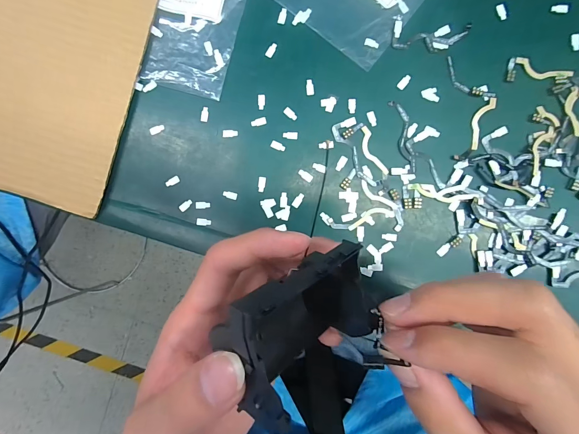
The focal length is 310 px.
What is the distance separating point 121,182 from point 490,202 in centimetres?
26.9

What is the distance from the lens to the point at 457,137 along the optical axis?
0.762ft

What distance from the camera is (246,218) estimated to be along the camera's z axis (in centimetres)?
23.1

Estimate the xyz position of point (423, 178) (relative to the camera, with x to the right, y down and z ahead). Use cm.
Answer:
(9.5, -2.8, 23.1)

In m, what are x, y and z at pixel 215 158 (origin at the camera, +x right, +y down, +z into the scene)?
(-0.057, -0.044, 0.230)

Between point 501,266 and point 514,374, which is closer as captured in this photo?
point 514,374

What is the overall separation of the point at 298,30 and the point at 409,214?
15.8 cm

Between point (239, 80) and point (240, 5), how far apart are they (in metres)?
0.055

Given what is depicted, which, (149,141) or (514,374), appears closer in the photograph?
(514,374)

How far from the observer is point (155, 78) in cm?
22.6

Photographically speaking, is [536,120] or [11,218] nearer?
[536,120]

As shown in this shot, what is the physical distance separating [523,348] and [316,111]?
18.0 centimetres

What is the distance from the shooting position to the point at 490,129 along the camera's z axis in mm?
230

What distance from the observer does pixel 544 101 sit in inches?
9.10

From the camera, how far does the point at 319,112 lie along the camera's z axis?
230 mm

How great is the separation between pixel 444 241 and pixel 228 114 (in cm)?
18.3

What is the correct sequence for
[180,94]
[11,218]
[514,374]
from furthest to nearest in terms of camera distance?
[11,218] > [180,94] > [514,374]

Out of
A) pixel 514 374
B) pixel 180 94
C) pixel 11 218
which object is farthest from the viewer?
pixel 11 218

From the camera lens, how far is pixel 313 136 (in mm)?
230

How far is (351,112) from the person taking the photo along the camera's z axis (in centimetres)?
22.9

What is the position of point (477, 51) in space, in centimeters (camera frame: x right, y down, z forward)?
(13.2, -11.8, 22.9)

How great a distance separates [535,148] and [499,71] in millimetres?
60

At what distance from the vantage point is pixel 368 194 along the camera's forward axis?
232 mm
